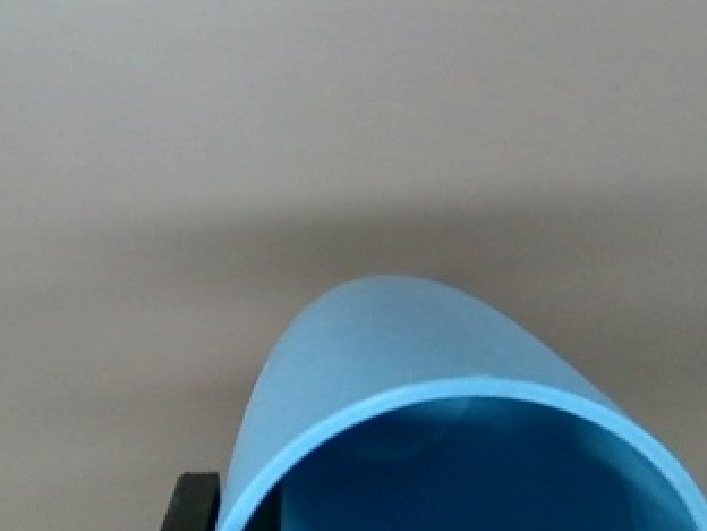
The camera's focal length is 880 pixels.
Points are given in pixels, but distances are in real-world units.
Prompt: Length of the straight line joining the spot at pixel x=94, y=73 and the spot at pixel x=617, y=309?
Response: ~22.1 centimeters

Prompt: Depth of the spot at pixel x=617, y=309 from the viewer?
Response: It's 35.7 centimeters away.

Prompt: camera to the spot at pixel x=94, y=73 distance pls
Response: About 31.2 centimeters from the camera.

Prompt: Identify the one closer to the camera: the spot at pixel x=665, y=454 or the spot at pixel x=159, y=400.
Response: The spot at pixel x=665, y=454 sits closer.

